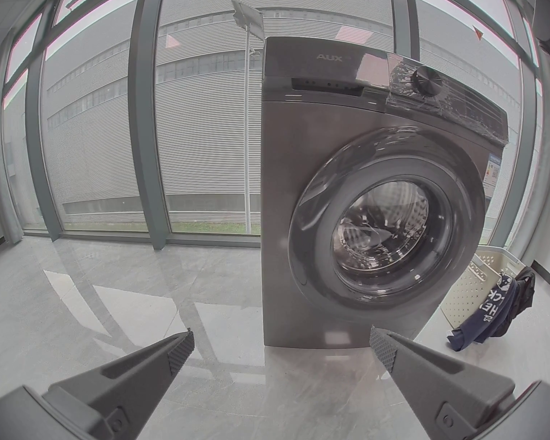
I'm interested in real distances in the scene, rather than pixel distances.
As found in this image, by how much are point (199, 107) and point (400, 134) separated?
105.5cm

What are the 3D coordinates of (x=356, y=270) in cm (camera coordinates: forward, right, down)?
(48.2, 22.5, 13.8)

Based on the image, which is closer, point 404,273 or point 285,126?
point 285,126

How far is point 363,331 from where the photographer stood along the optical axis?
509 mm

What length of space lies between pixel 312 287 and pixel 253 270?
0.645 m

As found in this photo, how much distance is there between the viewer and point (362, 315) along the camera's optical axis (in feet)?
1.424

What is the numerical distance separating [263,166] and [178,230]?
1.160 m

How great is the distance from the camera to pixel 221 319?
69.0 centimetres

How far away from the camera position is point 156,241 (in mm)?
1136

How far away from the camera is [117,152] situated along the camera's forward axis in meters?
1.034

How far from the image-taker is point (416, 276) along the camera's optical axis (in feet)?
1.321

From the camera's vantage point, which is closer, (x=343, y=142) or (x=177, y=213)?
(x=343, y=142)

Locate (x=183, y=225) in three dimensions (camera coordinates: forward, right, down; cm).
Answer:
(125.8, -64.9, 3.3)

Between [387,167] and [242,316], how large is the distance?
72.5 cm

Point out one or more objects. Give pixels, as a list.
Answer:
- washing machine (378, 201)

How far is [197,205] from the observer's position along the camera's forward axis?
1.194 meters

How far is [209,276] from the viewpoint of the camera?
940 millimetres

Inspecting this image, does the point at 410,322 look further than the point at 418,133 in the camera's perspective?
Yes
